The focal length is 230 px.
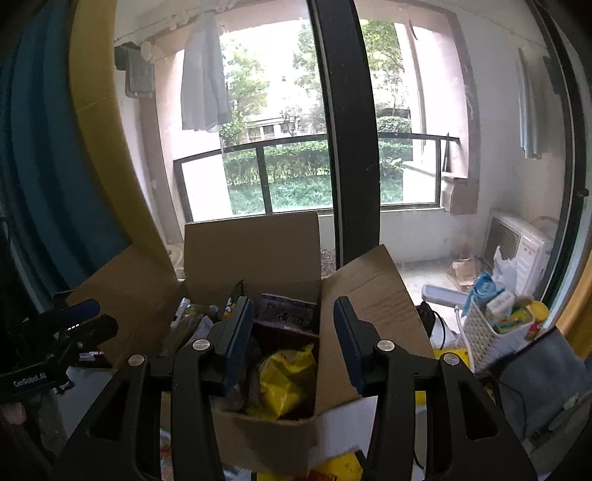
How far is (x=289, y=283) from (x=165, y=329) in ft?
0.768

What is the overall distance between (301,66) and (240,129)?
0.687 m

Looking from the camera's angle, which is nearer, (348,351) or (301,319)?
(348,351)

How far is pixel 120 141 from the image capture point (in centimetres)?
24.8

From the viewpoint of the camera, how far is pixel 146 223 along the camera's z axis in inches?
13.06

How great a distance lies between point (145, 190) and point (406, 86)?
95.93 inches

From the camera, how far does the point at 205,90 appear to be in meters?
0.856

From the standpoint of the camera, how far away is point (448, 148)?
5.120 feet

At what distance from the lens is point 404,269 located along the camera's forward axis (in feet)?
6.026

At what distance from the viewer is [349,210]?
0.353 metres

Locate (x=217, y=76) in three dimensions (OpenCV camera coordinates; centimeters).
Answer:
(-34.0, -74.5, 79.0)

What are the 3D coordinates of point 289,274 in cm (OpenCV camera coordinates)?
(-0.5, 5.4, 37.6)

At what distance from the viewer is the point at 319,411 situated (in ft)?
0.533

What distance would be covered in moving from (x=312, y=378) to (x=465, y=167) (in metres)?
2.014

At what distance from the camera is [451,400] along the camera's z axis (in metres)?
0.042

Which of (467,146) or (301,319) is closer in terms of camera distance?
(301,319)

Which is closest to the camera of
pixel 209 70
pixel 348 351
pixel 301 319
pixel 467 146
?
pixel 348 351

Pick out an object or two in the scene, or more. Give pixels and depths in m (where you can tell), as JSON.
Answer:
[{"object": "white basket", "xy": [493, 333]}, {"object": "yellow bag", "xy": [285, 382], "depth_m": 0.213}, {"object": "purple packet", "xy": [288, 311], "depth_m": 0.385}]
